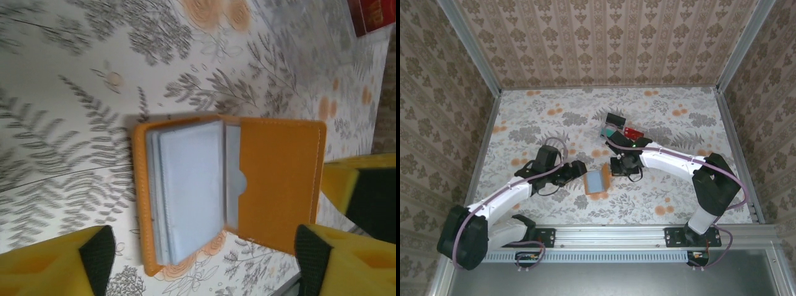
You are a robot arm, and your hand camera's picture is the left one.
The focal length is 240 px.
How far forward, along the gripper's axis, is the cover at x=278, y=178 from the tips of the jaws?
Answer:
75 millimetres
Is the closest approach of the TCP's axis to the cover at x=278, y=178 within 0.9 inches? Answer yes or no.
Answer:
No
